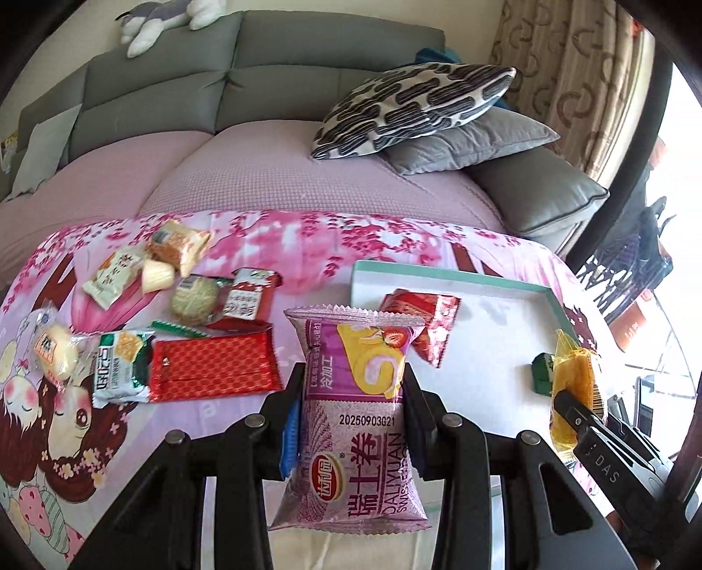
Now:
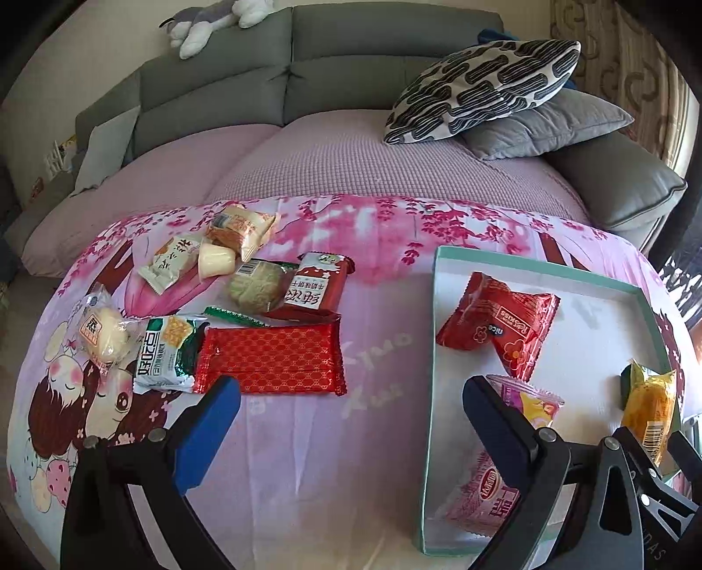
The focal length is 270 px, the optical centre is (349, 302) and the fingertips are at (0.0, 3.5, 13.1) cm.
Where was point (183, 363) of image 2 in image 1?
[138, 375]
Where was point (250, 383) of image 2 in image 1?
[200, 389]
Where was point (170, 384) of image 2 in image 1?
[127, 396]
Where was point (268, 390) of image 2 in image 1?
[216, 393]
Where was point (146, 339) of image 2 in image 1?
[100, 355]
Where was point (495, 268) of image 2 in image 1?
[407, 277]
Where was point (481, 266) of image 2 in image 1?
[395, 277]
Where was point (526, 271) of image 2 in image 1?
[437, 279]
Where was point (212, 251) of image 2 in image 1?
[154, 268]
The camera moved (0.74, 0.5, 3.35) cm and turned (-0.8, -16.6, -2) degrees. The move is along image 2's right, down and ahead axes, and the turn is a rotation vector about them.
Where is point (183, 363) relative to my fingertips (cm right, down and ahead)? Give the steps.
Same point in image 1: (138, 375)
Lens distortion: too large to triangulate
Depth: about 17.9 cm
Right of the camera: about -13.0 cm
Down from the camera: about 4.8 cm
From the fingertips = (right, down, depth) - fingertips = (-13.0, 4.8, 17.9) - (0.0, 3.5, 13.1) = (-13.0, 1.3, 4.8) cm
Is that point where the fingertips would close? no
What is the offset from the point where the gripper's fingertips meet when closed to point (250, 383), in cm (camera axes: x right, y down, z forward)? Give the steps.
Same point in image 1: (200, 389)
Lens distortion: too large to triangulate
Depth: about 18.0 cm
Right of the camera: about -7.2 cm
Down from the camera: about 5.9 cm
From the fingertips = (right, down, depth) - fingertips = (-7.2, 5.9, 18.0) - (0.0, 3.5, 13.1) = (-7.2, 2.4, 4.9) cm
Is that point where the fingertips would close? no
